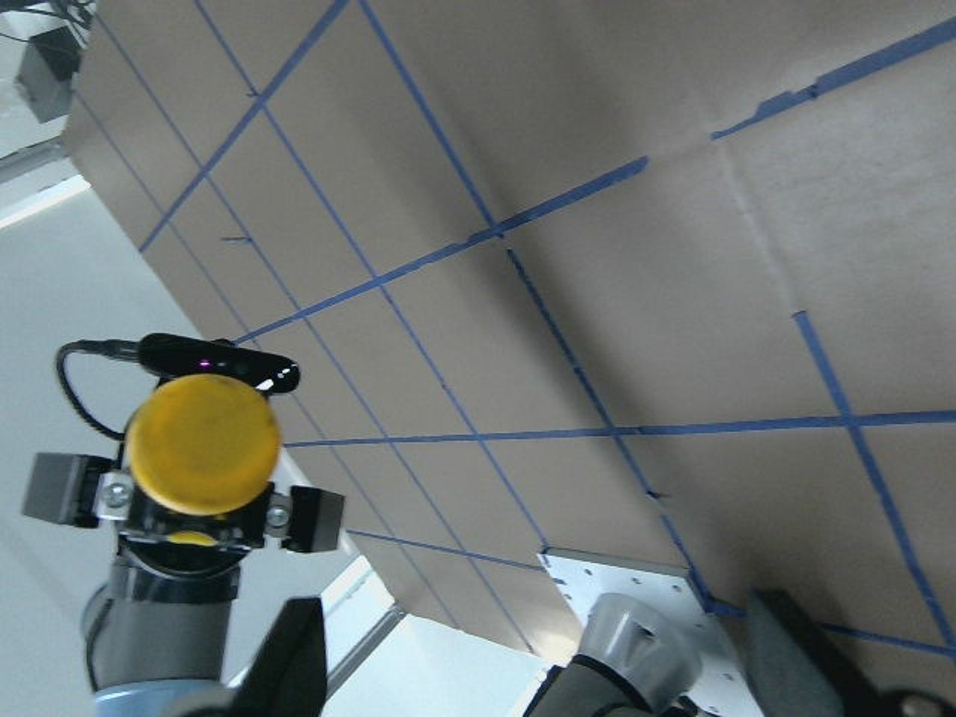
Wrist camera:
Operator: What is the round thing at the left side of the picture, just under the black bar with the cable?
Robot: A yellow-orange disc on a robot arm
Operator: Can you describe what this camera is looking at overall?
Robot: The view shows a brown surface marked with a grid of blue tape lines. On the left, a robot arm or similar device with a round yellow-orange part and a black camera-like bar reaches into view, and a grey robot base sits on a white plate at the bottom. Dark gripper fingers poke in along the bottom edge, and the area beyond the surface is pale.
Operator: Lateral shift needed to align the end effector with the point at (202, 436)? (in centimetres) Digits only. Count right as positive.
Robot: -11.7
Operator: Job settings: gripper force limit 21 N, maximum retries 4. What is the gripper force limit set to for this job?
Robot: 21 N
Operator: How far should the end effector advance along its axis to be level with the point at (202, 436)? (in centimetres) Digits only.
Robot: 10.3
